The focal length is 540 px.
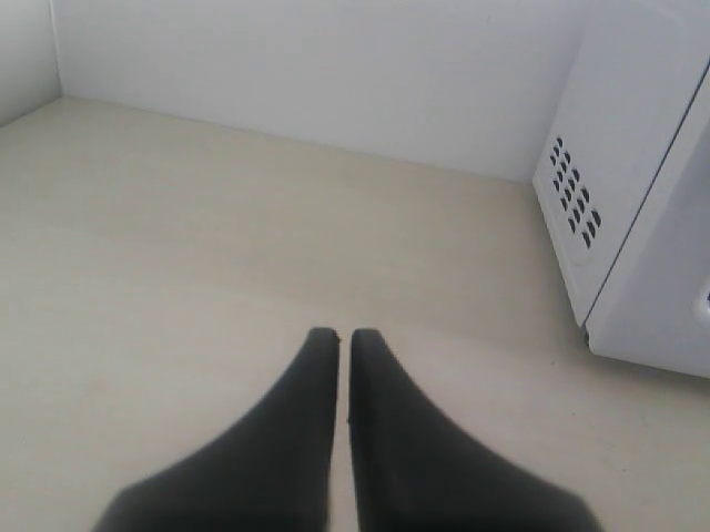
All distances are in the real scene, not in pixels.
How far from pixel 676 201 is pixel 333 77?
416 mm

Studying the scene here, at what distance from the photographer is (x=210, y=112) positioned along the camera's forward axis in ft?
2.260

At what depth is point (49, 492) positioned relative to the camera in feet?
0.908

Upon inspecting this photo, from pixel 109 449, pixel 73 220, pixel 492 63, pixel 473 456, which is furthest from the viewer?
pixel 492 63

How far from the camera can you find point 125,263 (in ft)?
1.455

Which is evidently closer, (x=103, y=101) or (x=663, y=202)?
(x=663, y=202)

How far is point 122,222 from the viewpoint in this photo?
49.3 cm

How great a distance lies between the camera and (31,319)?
1.236 feet

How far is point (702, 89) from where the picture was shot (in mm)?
315

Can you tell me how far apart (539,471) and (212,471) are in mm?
304

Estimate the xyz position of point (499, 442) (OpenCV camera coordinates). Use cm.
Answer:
(8.9, 12.2, 33.4)

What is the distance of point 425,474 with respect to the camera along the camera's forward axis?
60 mm

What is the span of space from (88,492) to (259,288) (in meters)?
0.189

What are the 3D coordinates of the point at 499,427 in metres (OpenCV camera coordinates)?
(0.092, 0.117, 0.346)

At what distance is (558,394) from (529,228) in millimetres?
226

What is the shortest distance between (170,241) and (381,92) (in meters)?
0.305

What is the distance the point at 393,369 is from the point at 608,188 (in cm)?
38.5

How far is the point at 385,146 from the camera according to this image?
0.673m

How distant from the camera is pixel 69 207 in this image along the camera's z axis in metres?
0.502

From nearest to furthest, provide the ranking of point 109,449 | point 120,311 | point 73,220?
point 109,449, point 120,311, point 73,220

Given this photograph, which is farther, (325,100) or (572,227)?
(325,100)

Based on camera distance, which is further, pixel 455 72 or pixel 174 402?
pixel 455 72

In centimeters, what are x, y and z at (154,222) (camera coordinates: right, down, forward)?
(-18.0, -1.8, 49.9)
